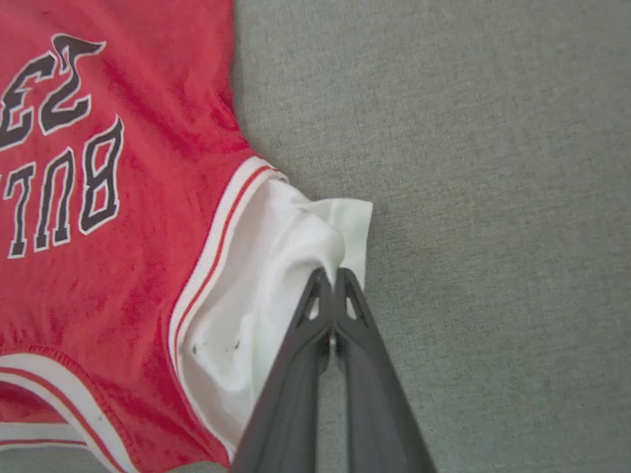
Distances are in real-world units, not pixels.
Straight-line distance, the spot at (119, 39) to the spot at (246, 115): 12.8cm.
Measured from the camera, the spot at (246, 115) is 18.7cm away.
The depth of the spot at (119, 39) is 22.9cm.
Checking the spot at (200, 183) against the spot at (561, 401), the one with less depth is the spot at (561, 401).
